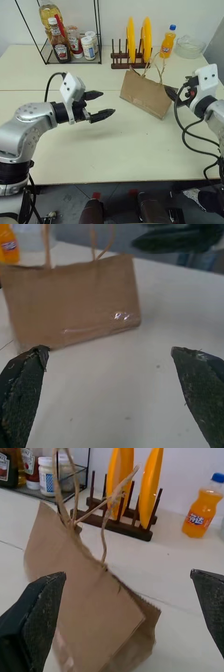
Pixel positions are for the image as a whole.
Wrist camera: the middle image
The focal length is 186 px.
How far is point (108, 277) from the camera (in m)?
0.30
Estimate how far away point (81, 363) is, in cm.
26.9
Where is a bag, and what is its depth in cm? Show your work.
Position in the image: (71, 303)
Edge pixels: (5, 298), (133, 265)
Apparent size = √((133 − 5)² + (298 − 265)²) = 132 px
True size ≈ 20.6 cm
Depth = focal length × true size ÷ apparent size = 186 × 20.6 ÷ 132 = 29.0 cm
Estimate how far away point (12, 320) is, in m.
0.27
